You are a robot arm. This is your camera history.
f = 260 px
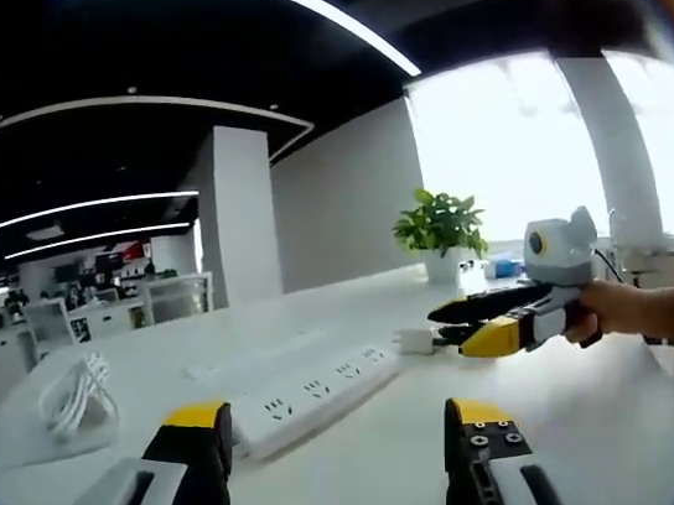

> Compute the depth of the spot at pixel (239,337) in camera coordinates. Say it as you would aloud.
fifty-one centimetres
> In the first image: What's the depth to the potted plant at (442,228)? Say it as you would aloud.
eighty-seven centimetres
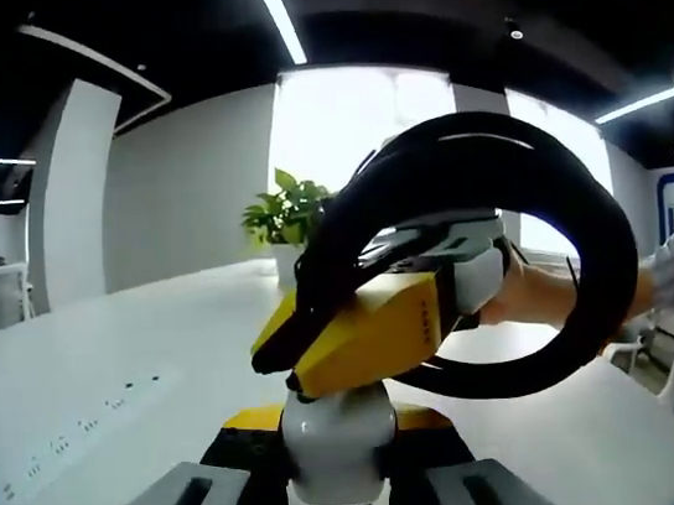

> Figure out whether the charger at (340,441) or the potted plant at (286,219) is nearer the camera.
the charger
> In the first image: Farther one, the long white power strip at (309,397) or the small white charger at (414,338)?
the small white charger
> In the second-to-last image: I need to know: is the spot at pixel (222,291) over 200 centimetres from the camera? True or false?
true
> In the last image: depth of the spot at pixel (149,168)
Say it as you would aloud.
two hundred thirty centimetres
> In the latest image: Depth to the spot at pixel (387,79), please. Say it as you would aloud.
two hundred twelve centimetres
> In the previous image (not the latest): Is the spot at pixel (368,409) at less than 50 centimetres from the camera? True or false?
true
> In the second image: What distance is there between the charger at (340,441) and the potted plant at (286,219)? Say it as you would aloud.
seventy-two centimetres
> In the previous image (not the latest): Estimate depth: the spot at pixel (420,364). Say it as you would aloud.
thirty centimetres
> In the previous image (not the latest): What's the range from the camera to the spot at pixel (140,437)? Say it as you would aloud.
fifteen centimetres
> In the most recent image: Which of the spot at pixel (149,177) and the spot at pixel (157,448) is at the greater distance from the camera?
the spot at pixel (149,177)
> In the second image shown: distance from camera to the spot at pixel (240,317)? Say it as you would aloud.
forty-six centimetres
